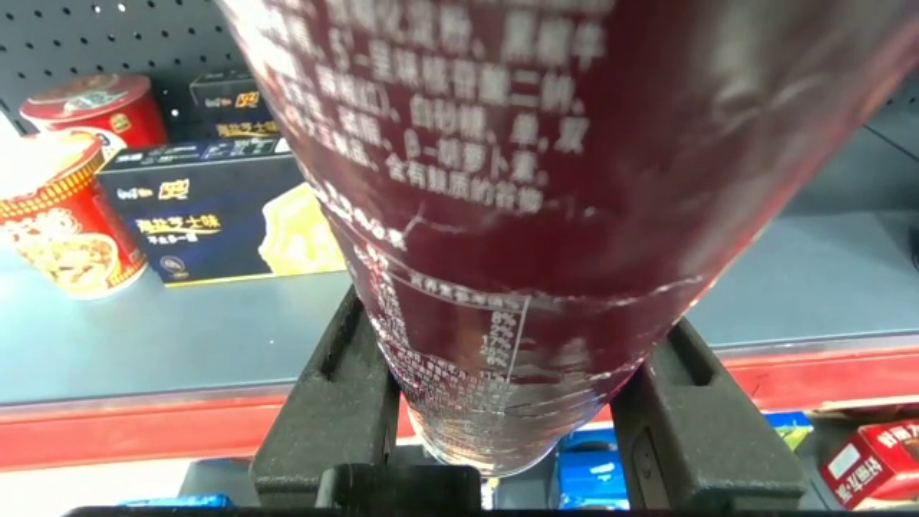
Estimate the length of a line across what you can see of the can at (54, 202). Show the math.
Real span ~ 12.2 cm
Edge pixels: (30, 136), (90, 297)
Span in pixels = sqrt((90 - 30)**2 + (297 - 136)**2) = 172 px
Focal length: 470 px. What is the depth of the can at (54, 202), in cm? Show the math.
Depth = focal length * real span / span in pixels = 470 * 12.2 / 172 = 33.3 cm
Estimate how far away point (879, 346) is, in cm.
30.3
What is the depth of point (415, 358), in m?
0.070
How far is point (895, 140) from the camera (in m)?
0.499
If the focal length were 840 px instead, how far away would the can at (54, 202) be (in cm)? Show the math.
Depth = focal length * real span / span in pixels = 840 * 12.2 / 172 = 59.6 cm
